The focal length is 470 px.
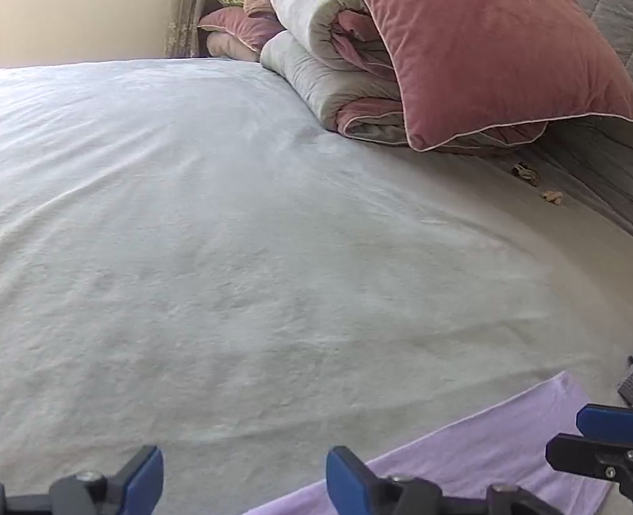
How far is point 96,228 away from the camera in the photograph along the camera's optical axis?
39.6 centimetres

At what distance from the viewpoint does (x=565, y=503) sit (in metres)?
0.254

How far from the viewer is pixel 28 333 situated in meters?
0.271

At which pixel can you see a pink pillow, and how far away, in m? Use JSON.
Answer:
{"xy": [469, 12], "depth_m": 0.602}

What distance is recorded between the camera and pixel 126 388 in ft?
0.834

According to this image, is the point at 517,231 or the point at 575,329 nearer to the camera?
the point at 575,329

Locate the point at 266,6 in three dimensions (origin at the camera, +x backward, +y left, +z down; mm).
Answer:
(-1432, 134, -857)

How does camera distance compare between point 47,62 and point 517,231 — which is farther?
point 47,62

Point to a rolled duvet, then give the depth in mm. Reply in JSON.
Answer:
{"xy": [324, 56], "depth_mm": 790}

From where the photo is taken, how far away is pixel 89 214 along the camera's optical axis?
1.359 feet

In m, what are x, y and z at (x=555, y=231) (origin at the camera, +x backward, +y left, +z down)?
(-0.644, -0.358, -0.051)

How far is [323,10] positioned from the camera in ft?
2.401

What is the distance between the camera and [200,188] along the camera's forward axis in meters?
0.502

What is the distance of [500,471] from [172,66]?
112.3 centimetres

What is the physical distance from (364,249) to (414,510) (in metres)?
0.383

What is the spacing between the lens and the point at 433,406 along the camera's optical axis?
303mm

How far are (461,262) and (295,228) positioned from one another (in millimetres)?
177

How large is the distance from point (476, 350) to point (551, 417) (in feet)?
0.274

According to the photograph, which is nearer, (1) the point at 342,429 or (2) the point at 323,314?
(1) the point at 342,429
